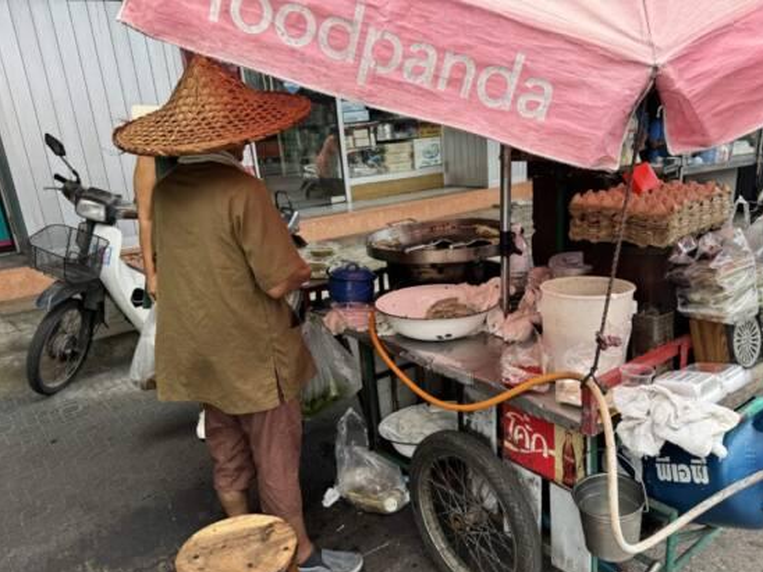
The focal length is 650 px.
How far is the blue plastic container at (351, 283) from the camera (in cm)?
306.6
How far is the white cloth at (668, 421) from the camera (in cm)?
191.0
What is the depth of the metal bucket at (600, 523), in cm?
194.6
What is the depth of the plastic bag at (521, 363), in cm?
230.3
